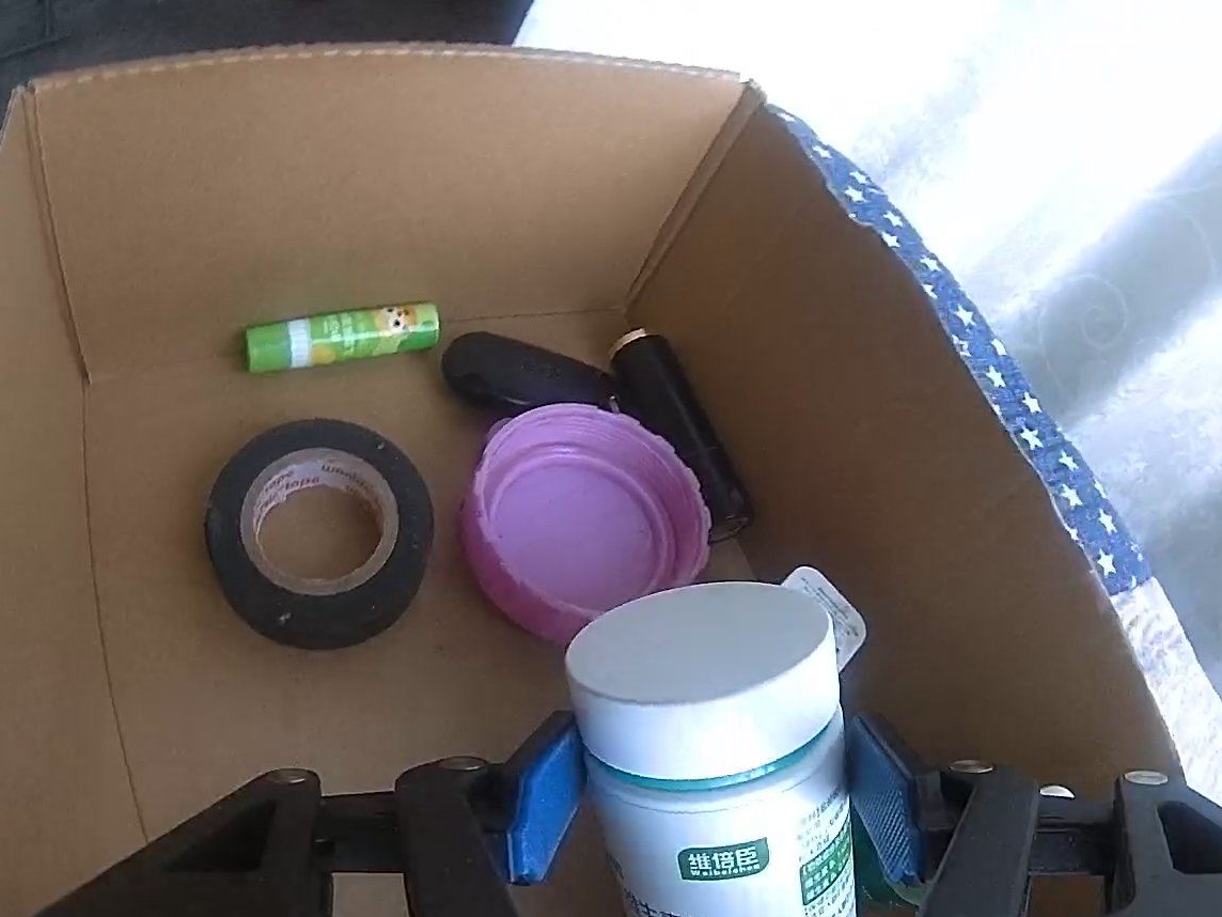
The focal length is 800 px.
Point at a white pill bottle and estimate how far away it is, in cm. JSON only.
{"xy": [704, 694], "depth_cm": 10.6}
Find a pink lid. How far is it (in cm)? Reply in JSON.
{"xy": [585, 515], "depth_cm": 24.2}
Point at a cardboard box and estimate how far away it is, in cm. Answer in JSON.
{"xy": [567, 201], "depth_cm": 22.4}
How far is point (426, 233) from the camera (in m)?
0.209
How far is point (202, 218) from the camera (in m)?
0.160
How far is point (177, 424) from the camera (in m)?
0.199
